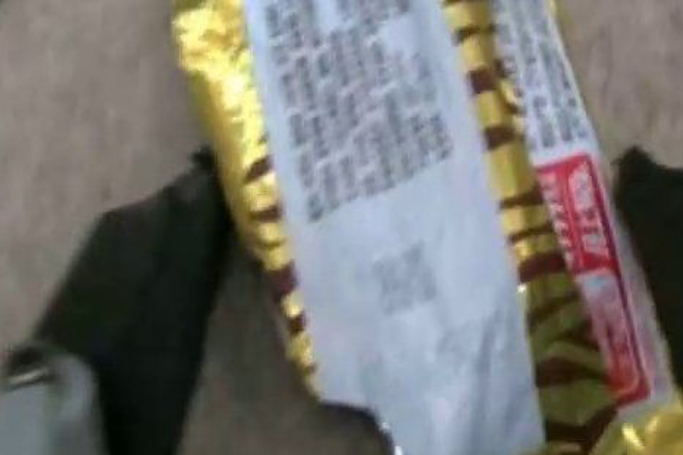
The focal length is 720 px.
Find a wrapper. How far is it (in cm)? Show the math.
Pixel: (404, 113)
Edge pixels: (222, 178), (568, 65)
Apparent span = √((568 - 222)² + (178 - 65)²) = 364 px
Actual span ≈ 6.0 cm
Depth = focal length · actual span / apparent span = 720 · 6.0 / 364 = 11.9 cm
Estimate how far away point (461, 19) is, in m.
0.117
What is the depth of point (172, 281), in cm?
9.7
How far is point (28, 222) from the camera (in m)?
0.114
